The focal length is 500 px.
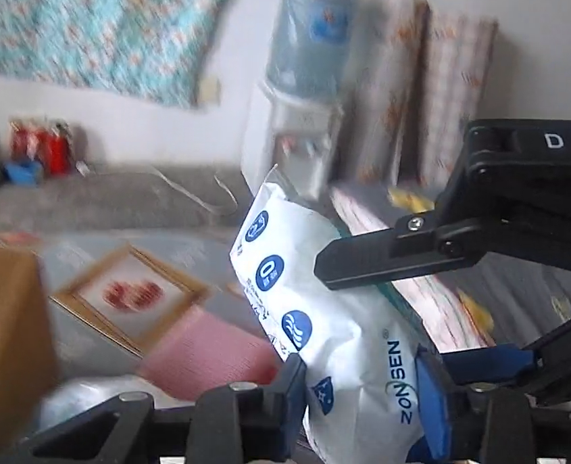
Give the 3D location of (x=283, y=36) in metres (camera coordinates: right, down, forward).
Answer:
(-0.021, -0.651, 1.622)

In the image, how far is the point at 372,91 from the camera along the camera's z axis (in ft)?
5.915

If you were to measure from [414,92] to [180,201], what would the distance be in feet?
3.165

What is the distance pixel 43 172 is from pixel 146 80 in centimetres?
51.1

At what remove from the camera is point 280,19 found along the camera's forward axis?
1.613 metres

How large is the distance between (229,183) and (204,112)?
28.7cm

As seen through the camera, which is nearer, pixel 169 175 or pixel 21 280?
pixel 21 280

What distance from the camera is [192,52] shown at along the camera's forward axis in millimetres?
1732

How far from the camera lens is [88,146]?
1.850 metres

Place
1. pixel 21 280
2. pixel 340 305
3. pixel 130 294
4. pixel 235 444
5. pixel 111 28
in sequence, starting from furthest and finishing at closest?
pixel 111 28
pixel 130 294
pixel 21 280
pixel 340 305
pixel 235 444

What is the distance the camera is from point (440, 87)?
1.787 metres

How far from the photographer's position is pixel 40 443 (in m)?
0.079

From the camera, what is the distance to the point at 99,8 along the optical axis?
5.240 feet

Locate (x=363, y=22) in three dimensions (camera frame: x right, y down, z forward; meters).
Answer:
(0.262, -0.750, 1.702)

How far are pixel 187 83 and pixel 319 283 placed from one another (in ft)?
5.790

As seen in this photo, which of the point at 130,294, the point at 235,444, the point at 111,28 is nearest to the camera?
the point at 235,444

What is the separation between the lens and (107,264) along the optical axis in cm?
56.6

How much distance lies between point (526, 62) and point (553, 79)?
0.608 feet

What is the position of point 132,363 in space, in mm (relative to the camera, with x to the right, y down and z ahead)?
(-142, 117, 438)

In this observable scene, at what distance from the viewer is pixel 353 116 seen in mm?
1851

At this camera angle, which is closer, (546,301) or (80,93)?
(546,301)

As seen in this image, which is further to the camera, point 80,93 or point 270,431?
point 80,93

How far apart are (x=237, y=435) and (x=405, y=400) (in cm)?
7.1
